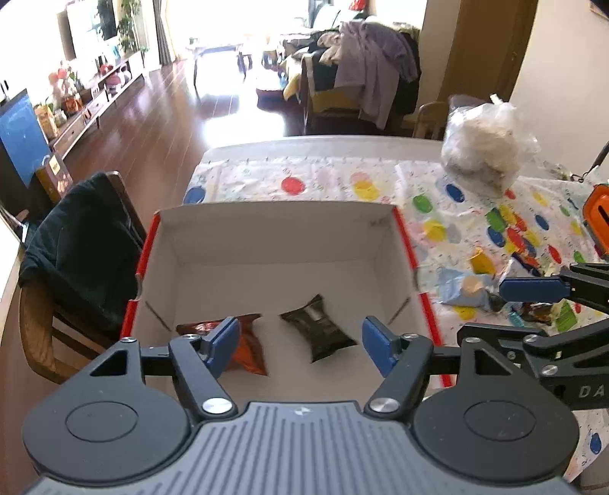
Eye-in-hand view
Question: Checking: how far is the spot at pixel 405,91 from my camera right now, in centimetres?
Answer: approximately 171.0 cm

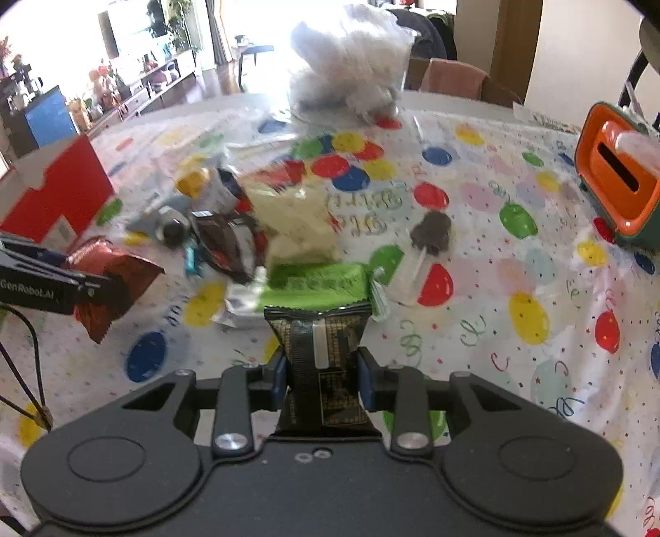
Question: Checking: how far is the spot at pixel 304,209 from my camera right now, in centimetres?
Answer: approximately 22.5 cm

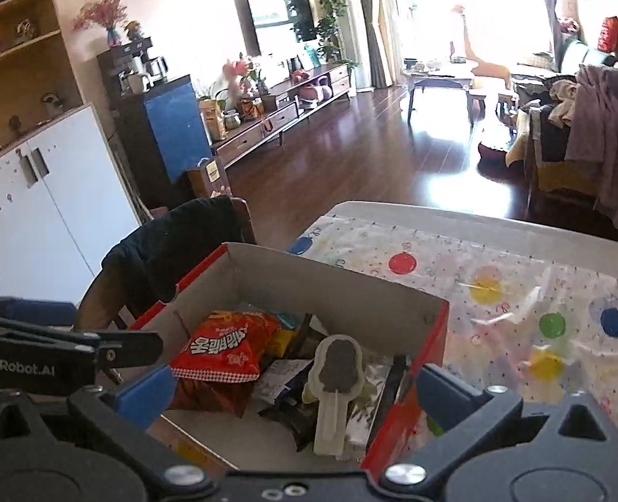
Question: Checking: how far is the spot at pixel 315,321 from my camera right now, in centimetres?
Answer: approximately 40.0 cm

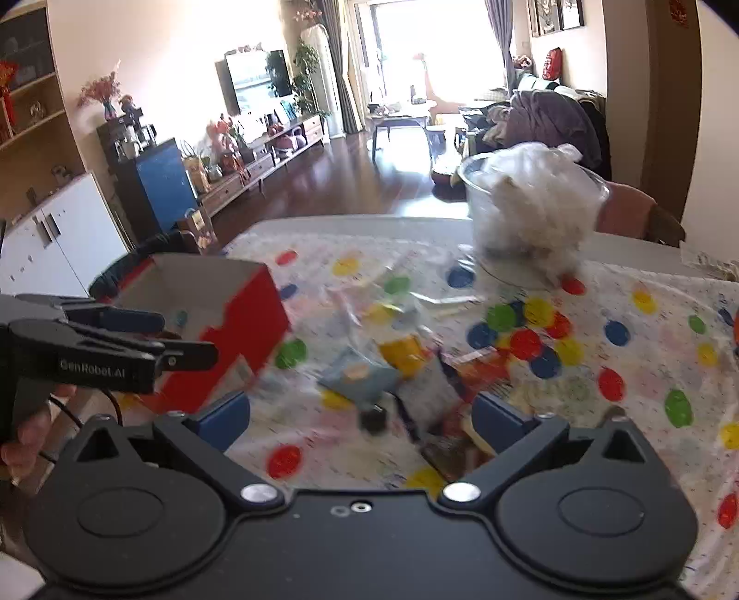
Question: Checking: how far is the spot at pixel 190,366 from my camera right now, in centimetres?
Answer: approximately 18.6 cm

